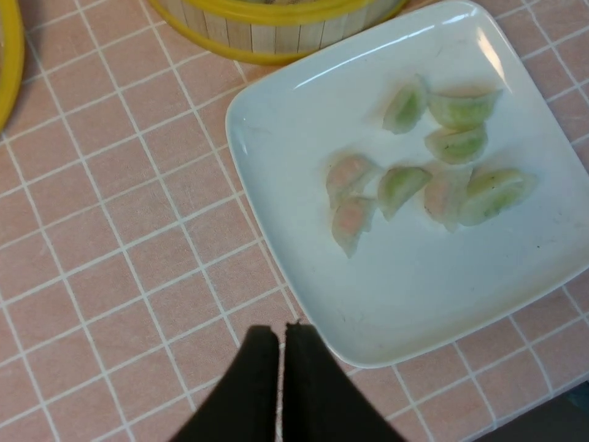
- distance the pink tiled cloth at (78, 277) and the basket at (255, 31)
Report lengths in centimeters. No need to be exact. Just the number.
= 22
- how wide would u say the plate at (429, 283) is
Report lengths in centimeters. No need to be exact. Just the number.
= 24
